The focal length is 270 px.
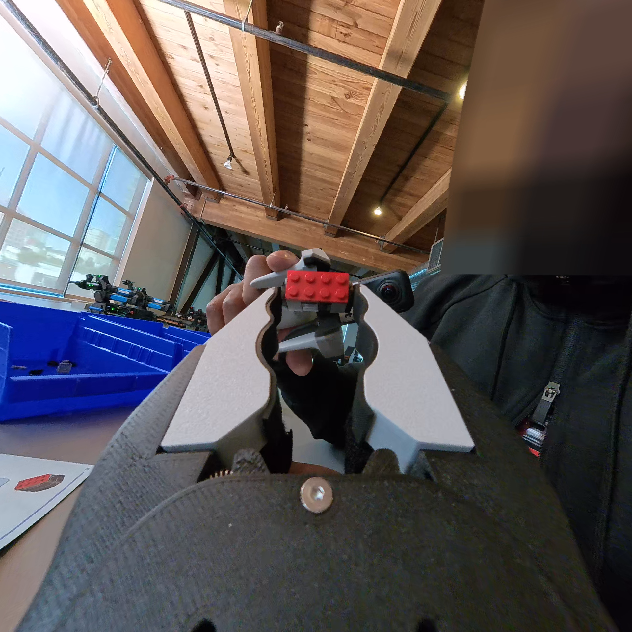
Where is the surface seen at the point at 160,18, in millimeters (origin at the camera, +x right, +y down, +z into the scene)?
(-1411, -2707, 2411)

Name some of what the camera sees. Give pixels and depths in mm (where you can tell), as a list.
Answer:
- blue bin [68,359]
- printed instruction sheet [31,489]: 209 mm

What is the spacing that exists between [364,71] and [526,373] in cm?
232.4

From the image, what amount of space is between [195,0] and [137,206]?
2.731 metres

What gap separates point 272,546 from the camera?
4.4cm

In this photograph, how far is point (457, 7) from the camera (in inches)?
72.34

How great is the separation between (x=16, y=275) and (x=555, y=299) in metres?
4.093

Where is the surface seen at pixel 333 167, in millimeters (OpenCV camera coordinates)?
(256, -2122, 3785)

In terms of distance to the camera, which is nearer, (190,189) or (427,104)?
(427,104)

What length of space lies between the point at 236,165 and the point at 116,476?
5.084 metres

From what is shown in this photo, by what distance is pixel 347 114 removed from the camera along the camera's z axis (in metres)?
2.879

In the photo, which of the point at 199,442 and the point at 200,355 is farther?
the point at 200,355

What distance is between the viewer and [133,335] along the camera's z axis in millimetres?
502

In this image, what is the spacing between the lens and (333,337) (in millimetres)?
161

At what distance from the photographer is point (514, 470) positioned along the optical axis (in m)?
0.058

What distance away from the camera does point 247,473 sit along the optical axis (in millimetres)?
57

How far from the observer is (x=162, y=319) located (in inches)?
137.40

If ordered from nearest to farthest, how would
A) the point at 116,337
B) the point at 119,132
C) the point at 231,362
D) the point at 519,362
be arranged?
1. the point at 231,362
2. the point at 519,362
3. the point at 116,337
4. the point at 119,132
